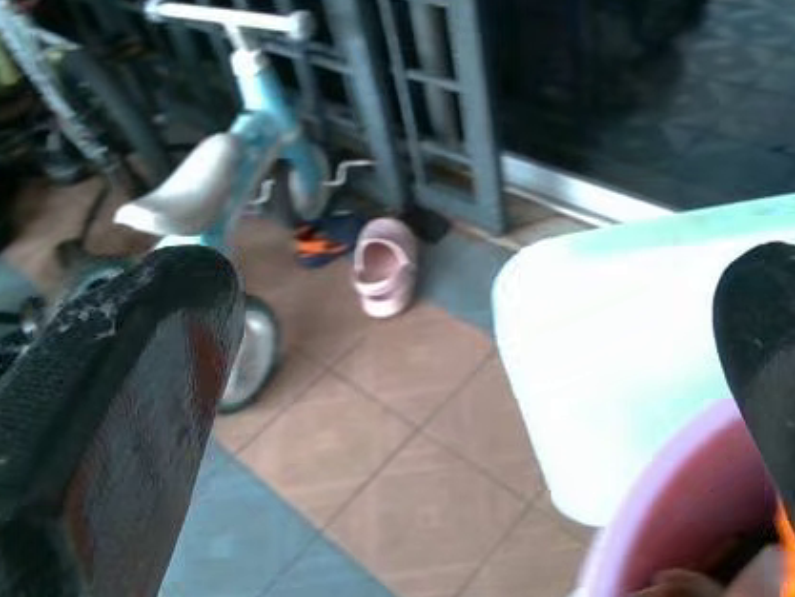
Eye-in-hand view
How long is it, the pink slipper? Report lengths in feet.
0.5
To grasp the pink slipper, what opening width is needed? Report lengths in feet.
0.3
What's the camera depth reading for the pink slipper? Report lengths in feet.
4.1
